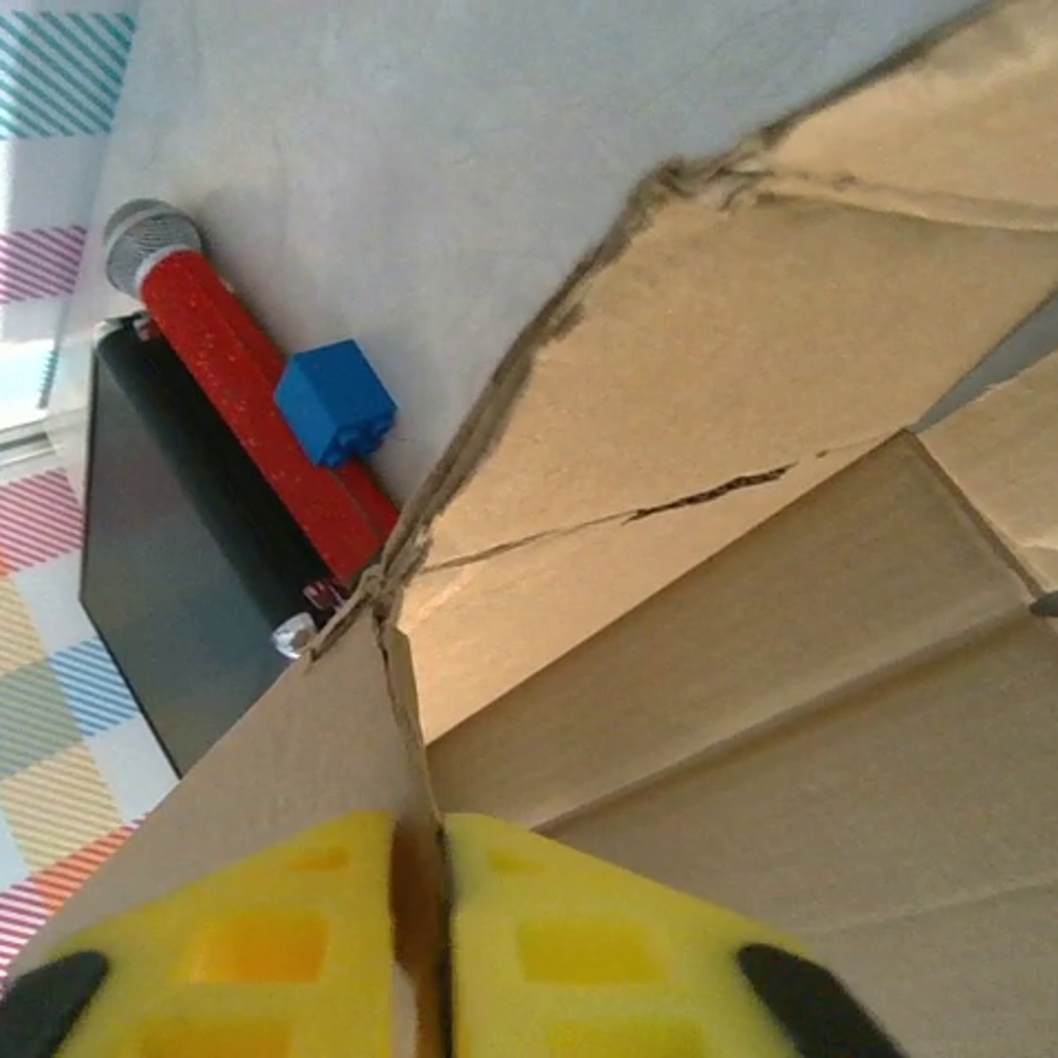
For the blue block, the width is 43 mm.
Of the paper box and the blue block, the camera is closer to the paper box.
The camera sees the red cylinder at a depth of 393 mm.
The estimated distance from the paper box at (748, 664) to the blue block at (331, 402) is 192 mm.
